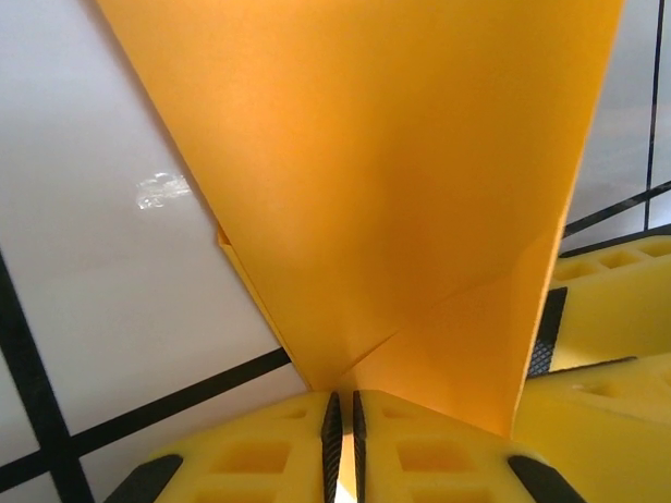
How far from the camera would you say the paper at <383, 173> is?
The depth is 0.089 metres.
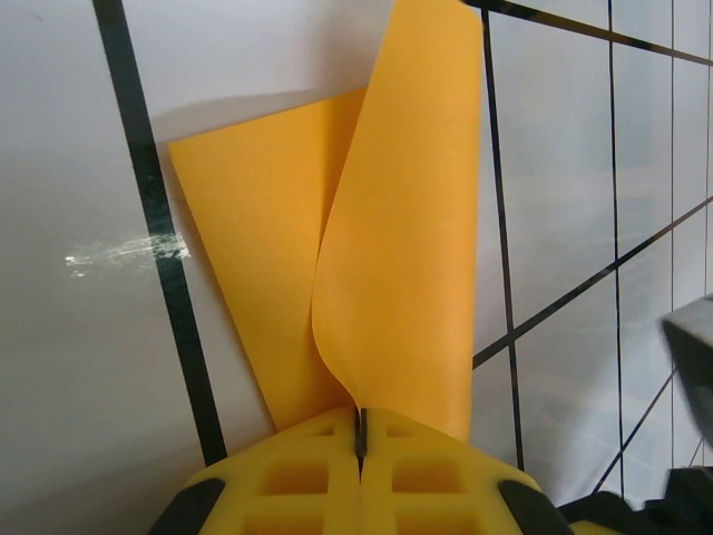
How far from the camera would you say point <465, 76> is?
The depth is 0.089 metres.
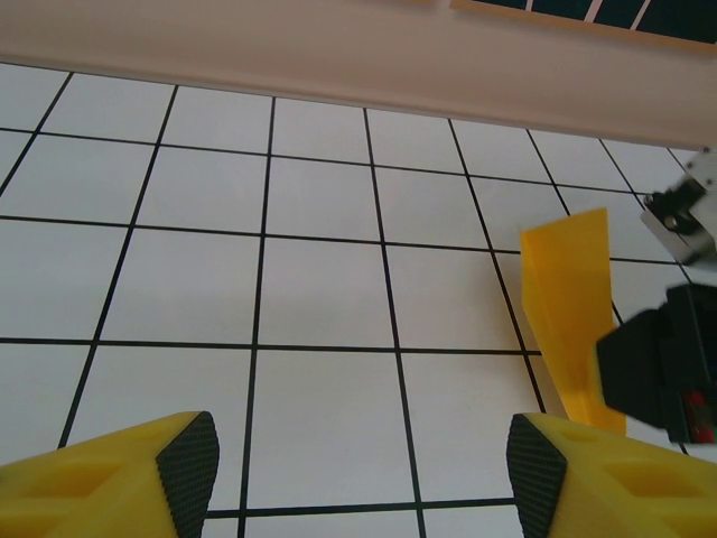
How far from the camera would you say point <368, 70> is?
The depth is 0.498 metres.
